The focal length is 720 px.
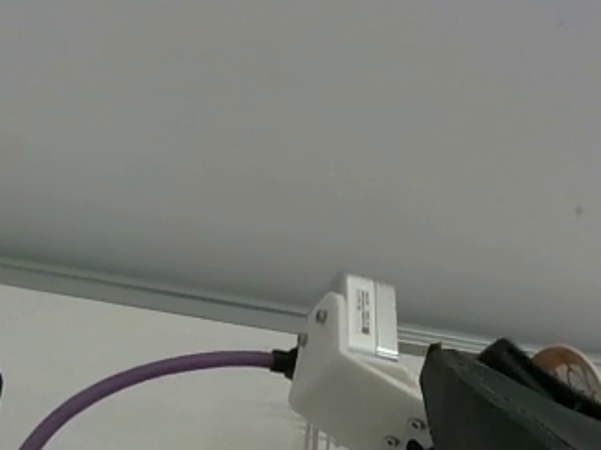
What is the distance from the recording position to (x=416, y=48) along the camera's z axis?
2.013 ft

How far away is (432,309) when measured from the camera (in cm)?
76.2

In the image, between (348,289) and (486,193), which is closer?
(348,289)

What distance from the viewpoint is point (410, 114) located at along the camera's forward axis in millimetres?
646

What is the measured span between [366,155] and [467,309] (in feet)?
0.682

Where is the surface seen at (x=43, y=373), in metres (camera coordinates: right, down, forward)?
(-0.228, 0.132, 0.614)

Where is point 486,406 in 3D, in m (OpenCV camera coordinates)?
(0.029, 0.028, 0.113)

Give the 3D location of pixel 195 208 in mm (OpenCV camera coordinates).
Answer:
(-105, -16, 718)

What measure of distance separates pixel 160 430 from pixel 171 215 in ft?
0.758

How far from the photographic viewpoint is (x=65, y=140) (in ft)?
2.254

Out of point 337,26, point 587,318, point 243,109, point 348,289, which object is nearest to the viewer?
point 348,289

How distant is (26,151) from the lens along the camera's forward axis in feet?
2.287

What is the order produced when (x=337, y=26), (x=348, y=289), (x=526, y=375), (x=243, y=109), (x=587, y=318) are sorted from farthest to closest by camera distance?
(x=587, y=318)
(x=243, y=109)
(x=337, y=26)
(x=348, y=289)
(x=526, y=375)

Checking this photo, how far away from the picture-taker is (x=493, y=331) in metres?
0.772

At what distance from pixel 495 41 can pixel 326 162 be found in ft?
0.579

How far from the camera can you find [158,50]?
0.631 meters

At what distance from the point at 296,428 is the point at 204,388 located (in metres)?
0.089

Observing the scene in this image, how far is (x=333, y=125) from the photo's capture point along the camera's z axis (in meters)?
0.658

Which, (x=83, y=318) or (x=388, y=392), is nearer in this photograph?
(x=388, y=392)

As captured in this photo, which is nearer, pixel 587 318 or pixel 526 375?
pixel 526 375

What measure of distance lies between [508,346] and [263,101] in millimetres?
422

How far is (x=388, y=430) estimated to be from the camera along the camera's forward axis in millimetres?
286

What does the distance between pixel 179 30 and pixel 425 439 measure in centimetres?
44.7
